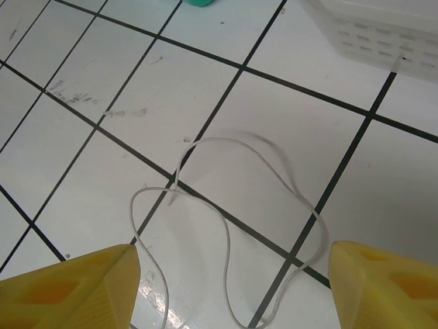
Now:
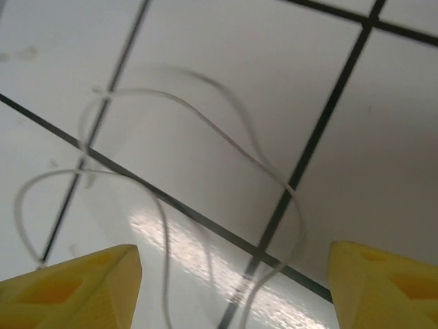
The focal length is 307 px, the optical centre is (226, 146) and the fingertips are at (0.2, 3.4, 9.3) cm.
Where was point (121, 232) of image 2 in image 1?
[189, 238]
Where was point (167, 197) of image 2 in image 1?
[228, 214]
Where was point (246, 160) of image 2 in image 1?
[287, 191]
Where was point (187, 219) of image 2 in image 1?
[240, 231]
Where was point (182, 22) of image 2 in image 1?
[251, 104]
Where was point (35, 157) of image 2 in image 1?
[133, 181]
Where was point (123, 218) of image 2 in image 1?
[192, 228]
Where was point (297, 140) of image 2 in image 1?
[322, 182]
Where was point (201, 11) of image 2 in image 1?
[264, 98]
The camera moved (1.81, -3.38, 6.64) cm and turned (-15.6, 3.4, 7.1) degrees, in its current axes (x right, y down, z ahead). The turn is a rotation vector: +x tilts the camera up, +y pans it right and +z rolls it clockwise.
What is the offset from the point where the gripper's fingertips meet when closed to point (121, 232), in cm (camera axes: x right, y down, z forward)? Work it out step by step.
Same point in image 1: (189, 238)
Lens distortion: small
Without the rotation = (189, 238) rotated by (15.6, -3.4, -7.1) degrees = (179, 157)
Shift in y = 157 - 232 = -75 px
Pixels from centre = 157 - 146 = 11 px
Depth = (focal length · move down - pixels from centre · move ahead) / shift = (307 · (-3.38) - 11 · 6.64) / (-75) = (-1037.66 - 73.04) / (-75) = -1110.7 / (-75) = 14.8 cm
Right of the camera = (x - centre x) · depth / focal length = (121 - 226) · 14.8 / 307 = -5.1 cm
Down from the camera = (y - centre y) · depth / focal length = (232 - 146) · 14.8 / 307 = 4.1 cm
Offset = (right, down, depth) - fingertips = (-5.1, 4.1, 14.8) - (0.2, 3.4, 9.3) = (-5.3, 0.7, 5.5) cm
Is that point where the fingertips would close? no
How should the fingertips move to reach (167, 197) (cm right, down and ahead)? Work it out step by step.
Same point in image 1: (228, 214)
Lens distortion: small
Without the rotation = (228, 214) rotated by (15.6, -3.4, -7.1) degrees = (213, 130)
Shift in y = 130 - 197 = -67 px
Pixels from centre = 130 - 146 = -16 px
Depth = (focal length · move down - pixels from centre · move ahead) / shift = (307 · (-3.38) - (-16) · 6.64) / (-67) = (-1037.66 - (-106.24)) / (-67) = -931.42 / (-67) = 13.9 cm
Right of the camera = (x - centre x) · depth / focal length = (167 - 226) · 13.9 / 307 = -2.7 cm
Down from the camera = (y - centre y) · depth / focal length = (197 - 146) · 13.9 / 307 = 2.3 cm
Offset = (right, down, depth) - fingertips = (-2.7, 2.3, 13.9) - (0.2, 3.4, 9.3) = (-2.9, -1.1, 4.6) cm
Is that point where the fingertips would close? no
